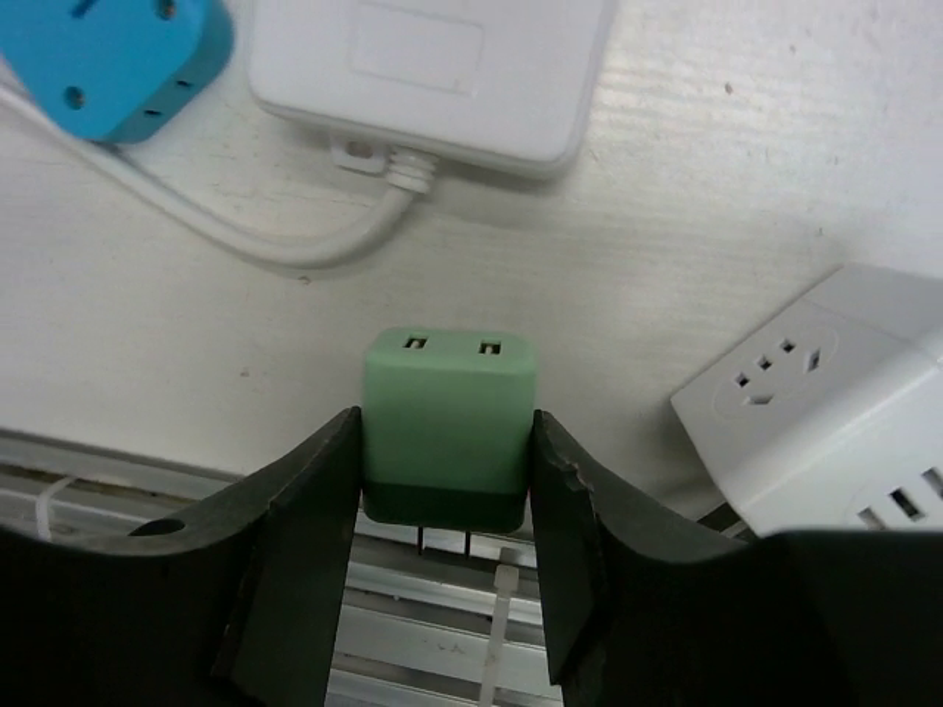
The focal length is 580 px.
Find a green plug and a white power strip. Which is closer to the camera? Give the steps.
Green plug: pixel (447, 394), depth ≈ 12.8 cm
White power strip: pixel (814, 423), depth ≈ 10.7 cm
Compare the depths: 10.7 < 12.8
Closer: white power strip
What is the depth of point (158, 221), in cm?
17.5
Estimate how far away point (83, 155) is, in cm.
17.0
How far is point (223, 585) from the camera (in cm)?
6.4
